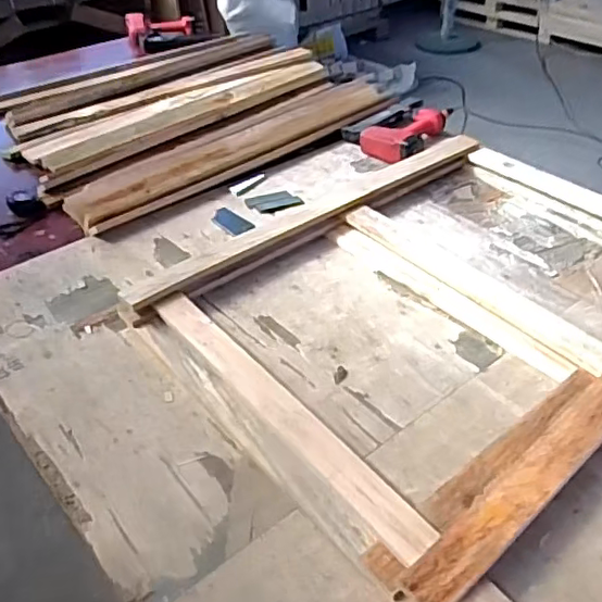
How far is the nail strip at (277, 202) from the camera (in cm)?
150.1
